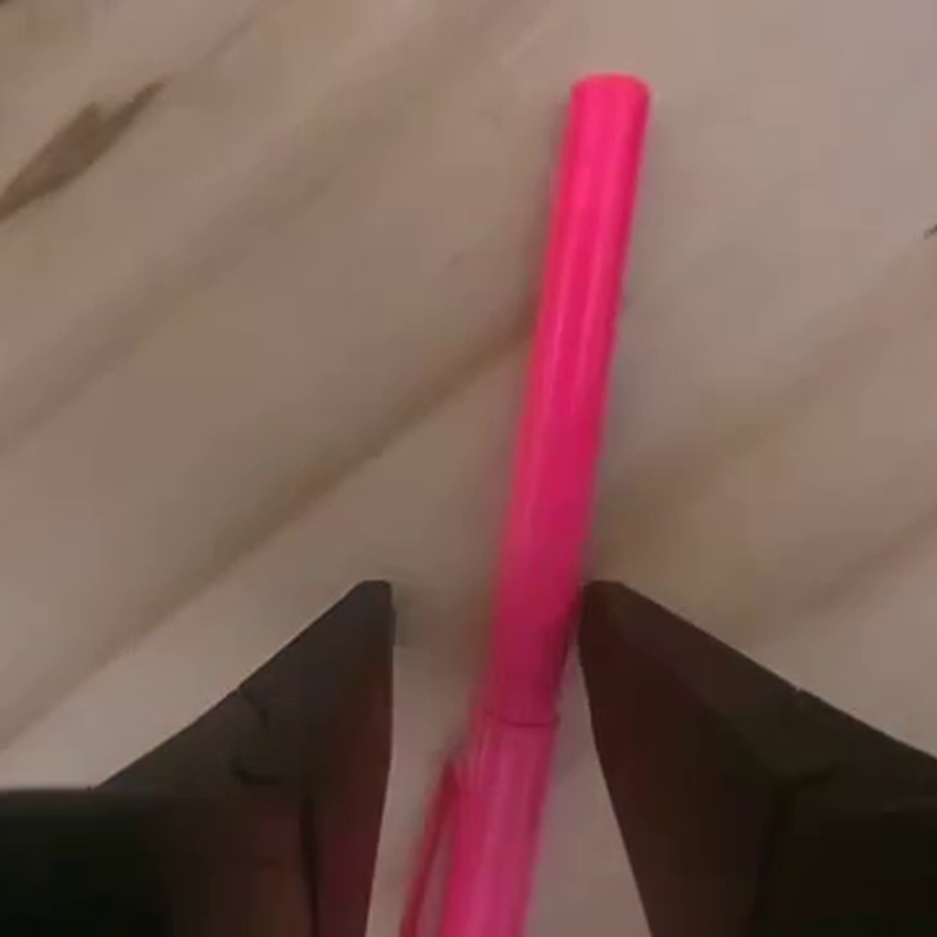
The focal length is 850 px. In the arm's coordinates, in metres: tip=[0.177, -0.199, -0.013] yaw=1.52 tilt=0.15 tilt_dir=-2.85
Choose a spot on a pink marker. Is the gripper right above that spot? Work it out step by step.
Pink marker: pixel (558, 415)
Spot straight below the gripper: (498, 617)
Error right in the image ≈ 0.007 m
Error up in the image ≈ 0.027 m
Image right, in the arm's axes = (cos(yaw), sin(yaw)) = (cos(1.52), sin(1.52)) = (0.051, 0.999)
Image up, in the arm's axes = (-sin(yaw), cos(yaw)) = (-0.999, 0.051)
Move = error right × image right + error up × image up = 0.007 × (0.051, 0.999) + 0.027 × (-0.999, 0.051) = (-0.027, 0.008) m
New position = tip + move = (0.177, -0.199) + (-0.027, 0.008) = (0.150, -0.191) m
Length of the move = √((-0.027)² + 0.008²) = 0.028 m
Lined up (within 0.02 m)? 0.028 ≥ 0.02, so no
